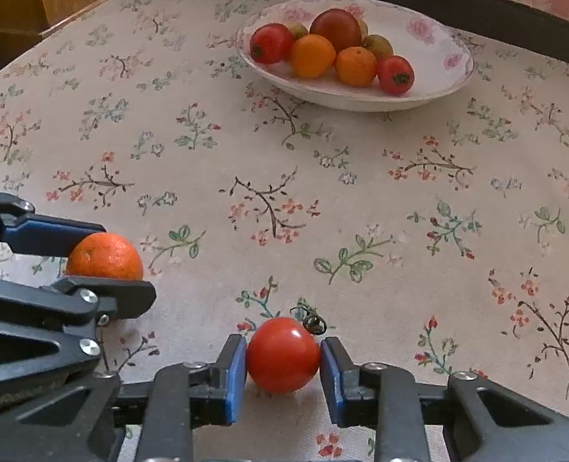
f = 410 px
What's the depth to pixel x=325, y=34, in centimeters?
Roughly 29.3 cm.
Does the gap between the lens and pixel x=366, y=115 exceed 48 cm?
No.
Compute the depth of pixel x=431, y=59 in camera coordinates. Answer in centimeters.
Roughly 31.0 cm.
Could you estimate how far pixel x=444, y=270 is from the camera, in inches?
Roughly 7.9 in.
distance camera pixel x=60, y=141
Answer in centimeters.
Roughly 27.0 cm.
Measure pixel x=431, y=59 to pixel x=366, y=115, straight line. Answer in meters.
Roughly 0.094 m.
